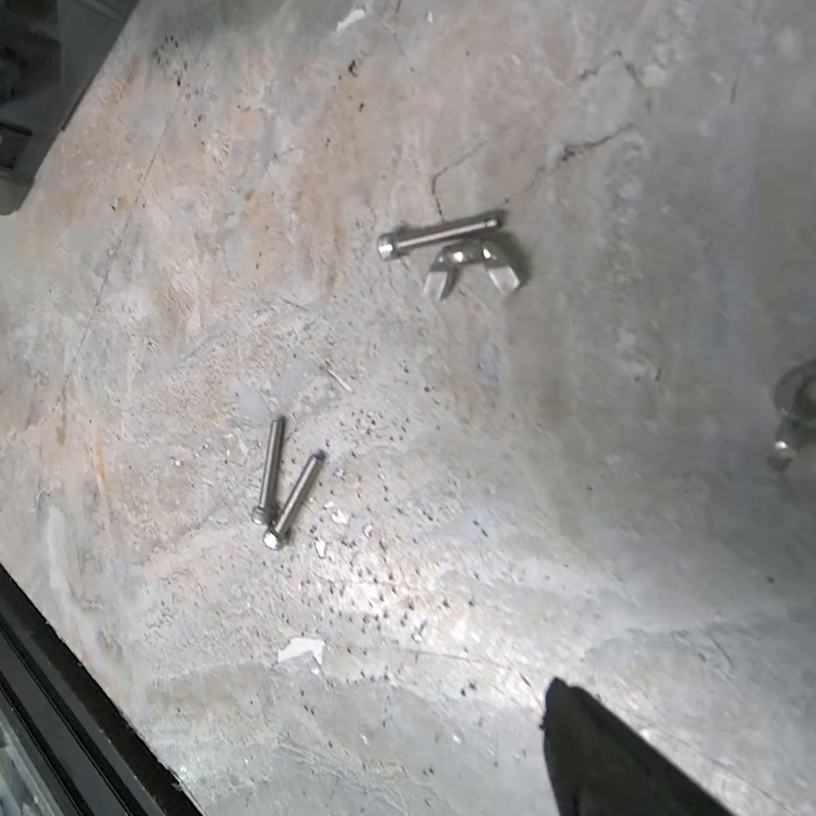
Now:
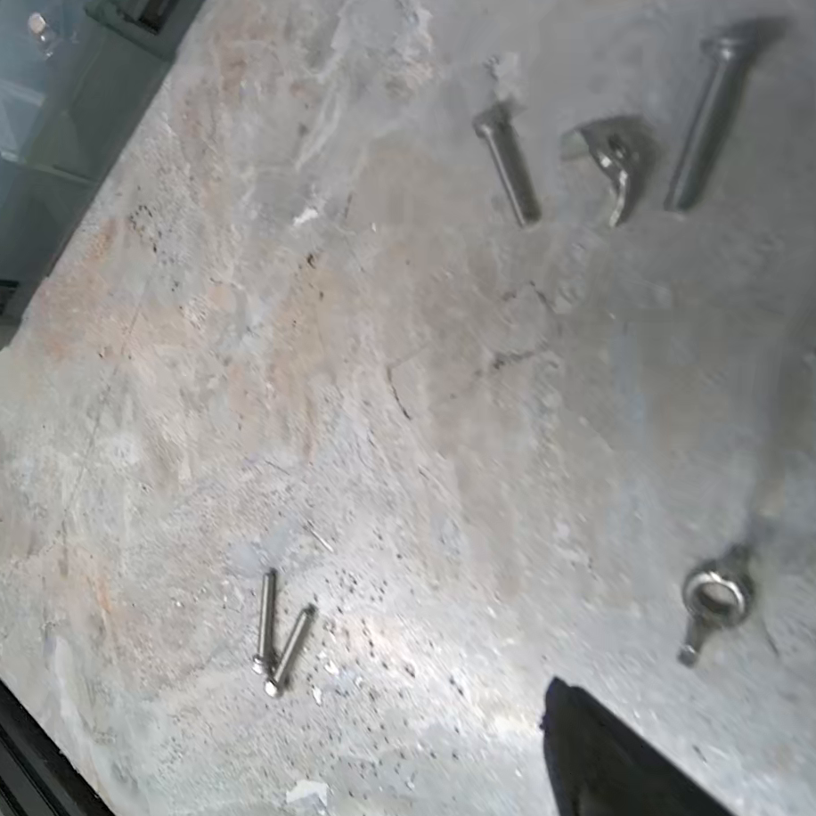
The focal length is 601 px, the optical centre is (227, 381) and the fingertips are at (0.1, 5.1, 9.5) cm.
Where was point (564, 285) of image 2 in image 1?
[659, 50]
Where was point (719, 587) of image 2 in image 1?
out of view
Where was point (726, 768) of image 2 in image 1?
[807, 600]
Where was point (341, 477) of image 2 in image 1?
[368, 308]
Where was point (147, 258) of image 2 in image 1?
[169, 94]
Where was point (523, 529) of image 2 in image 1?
[578, 344]
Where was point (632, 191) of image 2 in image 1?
out of view
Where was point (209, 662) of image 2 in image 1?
[206, 520]
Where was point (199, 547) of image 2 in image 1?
[204, 400]
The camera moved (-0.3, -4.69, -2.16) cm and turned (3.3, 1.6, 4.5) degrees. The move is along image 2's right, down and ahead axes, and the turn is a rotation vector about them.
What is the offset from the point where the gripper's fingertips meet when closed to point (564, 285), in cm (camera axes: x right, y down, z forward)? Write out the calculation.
In image 1: (659, 50)
Lens distortion: small
Corrected for the turn = (659, 50) rotated by (-3.3, -1.6, -4.5) degrees = (597, 69)
Disparity in y = 69 - 285 = -216 px
Pixels from centre = 69 - 381 = -312 px
Depth = (focal length × move down - pixels from centre × move ahead) / disparity = (601 × (-4.69) - (-312) × (-2.16)) / (-216) = (-2818.69 - 673.92) / (-216) = -3492.61 / (-216) = 16.2 cm
Right of the camera ≈ 9.1 cm
Down from the camera ≈ -2.4 cm
Offset = (right, down, depth) - fingertips = (9.1, -2.4, 16.2) - (0.1, 5.1, 9.5) = (9.0, -7.5, 6.7) cm
Between the fingers? no
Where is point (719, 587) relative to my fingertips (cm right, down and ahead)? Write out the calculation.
In image 1: out of view, so can't triangulate
Estimated depth ≈ 14.3 cm
Right of the camera ≈ 11.7 cm
Down from the camera ≈ 4.6 cm
Offset = (right, down, depth) - fingertips = (11.7, 4.6, 14.3) - (0.1, 5.1, 9.5) = (11.6, -0.5, 4.8) cm
Between the fingers? no
